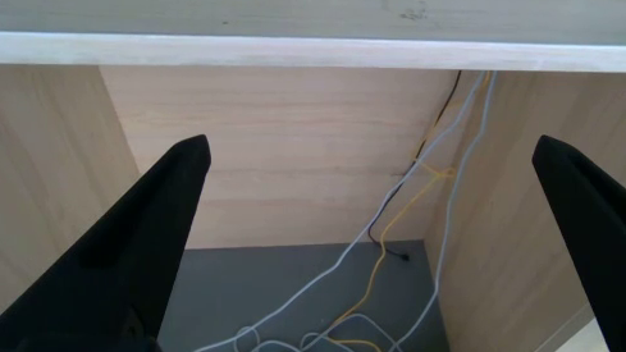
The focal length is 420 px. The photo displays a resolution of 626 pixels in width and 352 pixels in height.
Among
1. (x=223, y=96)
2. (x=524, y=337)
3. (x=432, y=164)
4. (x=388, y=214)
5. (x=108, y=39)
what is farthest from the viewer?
(x=388, y=214)

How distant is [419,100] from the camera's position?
33.95 inches

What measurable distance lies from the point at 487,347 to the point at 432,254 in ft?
1.108

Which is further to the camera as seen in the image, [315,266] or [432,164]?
[315,266]

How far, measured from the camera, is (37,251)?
25.23 inches

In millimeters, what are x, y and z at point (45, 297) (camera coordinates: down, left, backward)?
(21, 47, -79)

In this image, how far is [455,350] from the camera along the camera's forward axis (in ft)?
3.373

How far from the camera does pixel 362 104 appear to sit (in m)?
0.865

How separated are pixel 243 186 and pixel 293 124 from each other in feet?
0.753

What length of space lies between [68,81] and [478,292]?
86.4 cm

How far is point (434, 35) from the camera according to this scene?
21.9 centimetres

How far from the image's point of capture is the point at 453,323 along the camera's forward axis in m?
1.032

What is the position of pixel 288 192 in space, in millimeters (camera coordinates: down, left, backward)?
(42, 57, -1064)

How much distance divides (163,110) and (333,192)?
44.0 centimetres

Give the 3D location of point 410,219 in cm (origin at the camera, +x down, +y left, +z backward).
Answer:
(12.2, -27.0, -116.3)

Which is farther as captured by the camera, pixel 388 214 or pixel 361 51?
pixel 388 214

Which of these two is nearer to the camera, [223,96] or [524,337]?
[524,337]

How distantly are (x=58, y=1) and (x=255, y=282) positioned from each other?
1.012 metres

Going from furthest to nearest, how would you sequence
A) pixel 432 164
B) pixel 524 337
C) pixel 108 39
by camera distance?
pixel 432 164 > pixel 524 337 > pixel 108 39

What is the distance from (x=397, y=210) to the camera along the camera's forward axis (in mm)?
1133

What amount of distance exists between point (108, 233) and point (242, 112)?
0.797 meters

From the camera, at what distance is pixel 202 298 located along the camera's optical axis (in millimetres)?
1147

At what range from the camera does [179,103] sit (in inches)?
33.48
